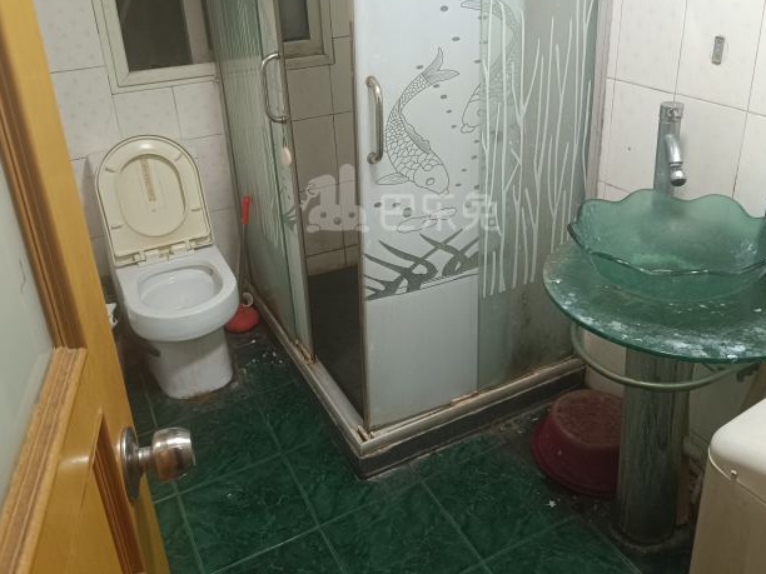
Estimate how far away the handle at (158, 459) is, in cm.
68.7
